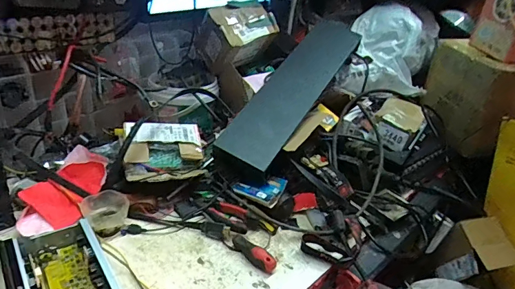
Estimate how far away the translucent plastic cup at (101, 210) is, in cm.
60.3
